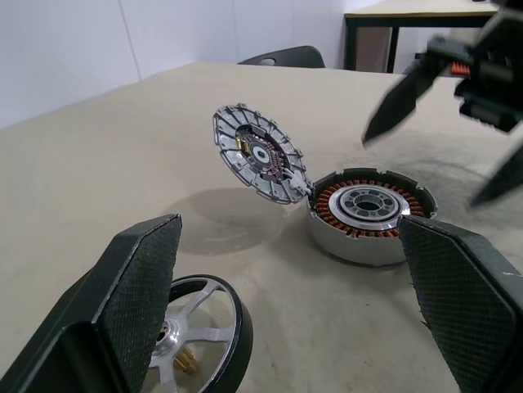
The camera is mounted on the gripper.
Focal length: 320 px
Q1. Measure longest side of the lid. I need it in millimeters. Just the number.
A1. 85

Q2. From the camera, how far is the lid in millimeters? Just the number.
A2. 230

